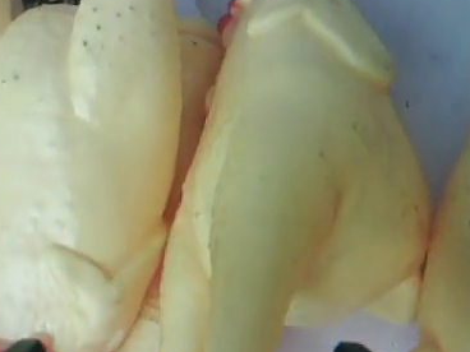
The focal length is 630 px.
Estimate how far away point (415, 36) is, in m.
0.25
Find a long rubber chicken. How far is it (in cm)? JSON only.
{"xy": [300, 227], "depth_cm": 15.8}
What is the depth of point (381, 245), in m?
0.18
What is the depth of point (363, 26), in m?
0.21
